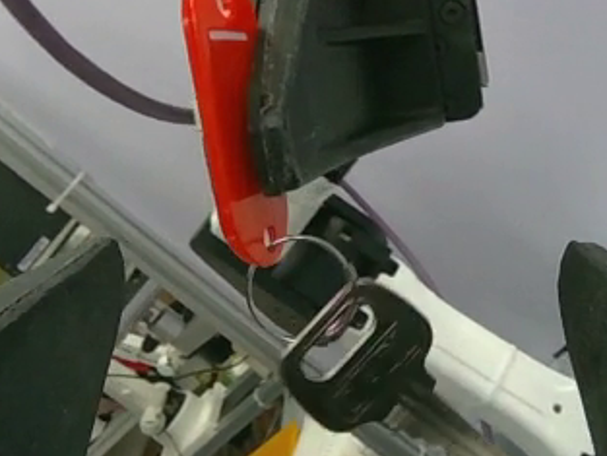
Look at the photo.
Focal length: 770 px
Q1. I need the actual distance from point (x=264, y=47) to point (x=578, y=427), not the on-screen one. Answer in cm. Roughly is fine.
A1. About 50 centimeters.

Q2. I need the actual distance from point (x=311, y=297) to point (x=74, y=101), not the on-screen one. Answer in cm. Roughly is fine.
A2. About 36 centimeters.

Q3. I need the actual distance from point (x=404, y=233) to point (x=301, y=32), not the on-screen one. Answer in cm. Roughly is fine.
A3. About 70 centimeters.

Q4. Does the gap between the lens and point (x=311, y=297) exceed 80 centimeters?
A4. No.

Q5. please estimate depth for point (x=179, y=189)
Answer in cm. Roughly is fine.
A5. About 79 centimeters.

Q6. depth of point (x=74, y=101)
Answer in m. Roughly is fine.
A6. About 0.76 meters.

